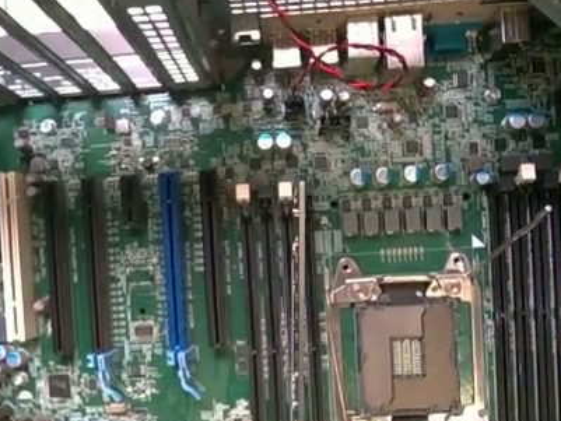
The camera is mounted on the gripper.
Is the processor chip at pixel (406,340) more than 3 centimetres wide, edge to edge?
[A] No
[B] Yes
[B] Yes

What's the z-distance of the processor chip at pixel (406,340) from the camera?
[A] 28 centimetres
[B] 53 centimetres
[A] 28 centimetres

